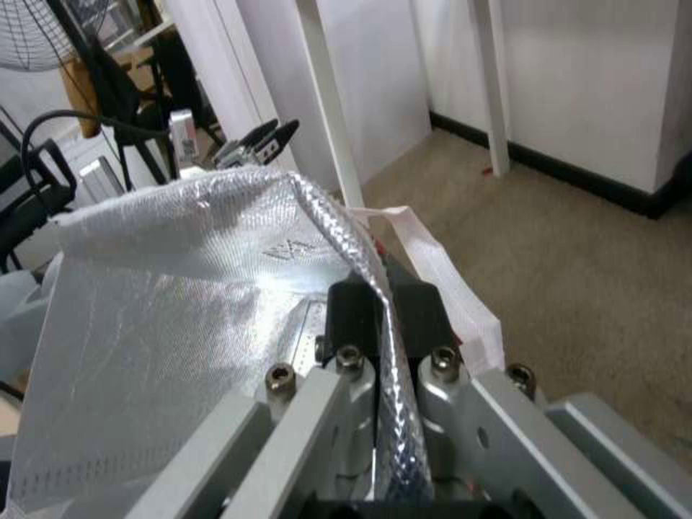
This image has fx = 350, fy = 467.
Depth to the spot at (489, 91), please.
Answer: Approximately 106.9 centimetres
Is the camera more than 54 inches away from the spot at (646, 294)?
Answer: No
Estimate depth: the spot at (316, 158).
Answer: Approximately 148.1 centimetres
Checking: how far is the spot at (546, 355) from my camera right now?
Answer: Approximately 75.5 centimetres
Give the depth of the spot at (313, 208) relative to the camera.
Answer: Approximately 13.4 centimetres
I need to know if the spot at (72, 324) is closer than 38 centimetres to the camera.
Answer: Yes
